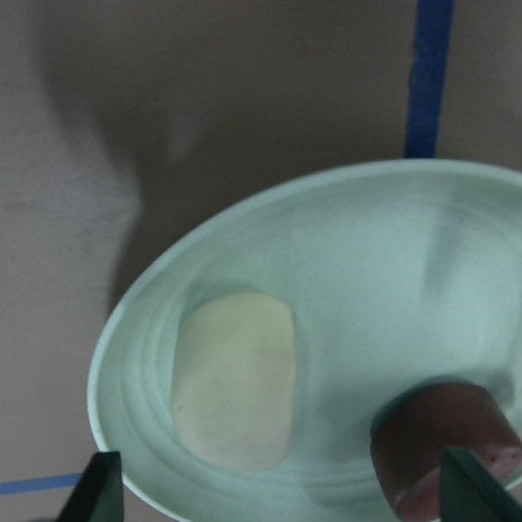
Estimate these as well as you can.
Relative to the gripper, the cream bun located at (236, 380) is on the left.
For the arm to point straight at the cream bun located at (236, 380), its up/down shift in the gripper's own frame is 23 millimeters up.
